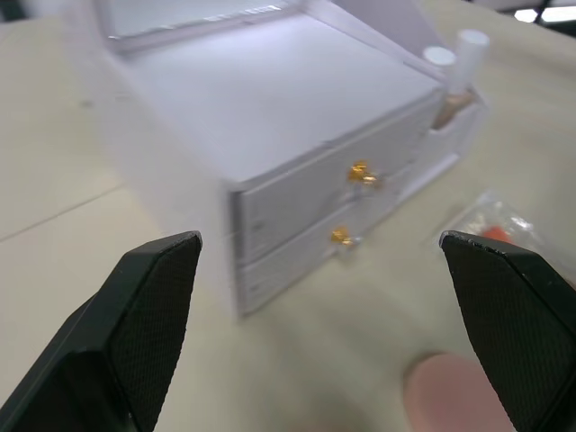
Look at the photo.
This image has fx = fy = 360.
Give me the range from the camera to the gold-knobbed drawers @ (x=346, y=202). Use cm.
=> Estimated at 21 cm.
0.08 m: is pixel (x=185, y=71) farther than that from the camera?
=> Yes
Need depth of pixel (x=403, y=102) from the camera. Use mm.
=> Depth: 188 mm.
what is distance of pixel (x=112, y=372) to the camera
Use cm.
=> Estimated at 6 cm.
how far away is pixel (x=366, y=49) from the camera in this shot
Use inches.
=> It's 9 in away.
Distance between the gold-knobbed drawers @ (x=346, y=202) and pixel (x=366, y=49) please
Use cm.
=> I get 11 cm.
